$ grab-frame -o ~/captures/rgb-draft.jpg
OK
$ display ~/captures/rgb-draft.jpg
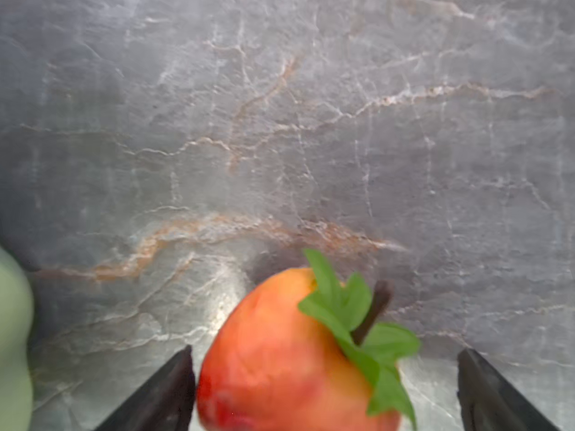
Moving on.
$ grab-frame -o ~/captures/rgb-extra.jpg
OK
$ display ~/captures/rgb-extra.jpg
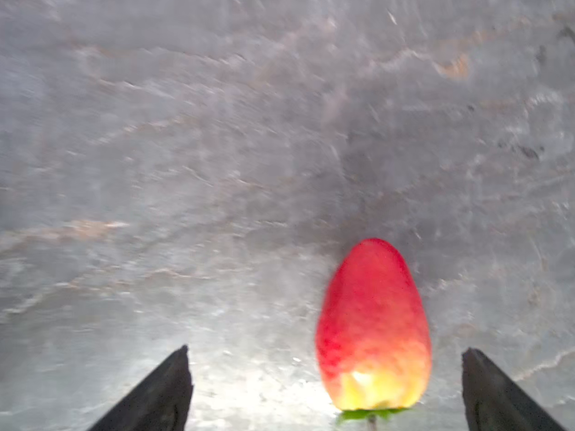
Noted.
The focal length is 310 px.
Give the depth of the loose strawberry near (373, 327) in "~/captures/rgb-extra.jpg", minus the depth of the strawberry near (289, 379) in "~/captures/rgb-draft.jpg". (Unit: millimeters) 64
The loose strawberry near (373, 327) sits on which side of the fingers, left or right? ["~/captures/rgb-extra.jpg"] right
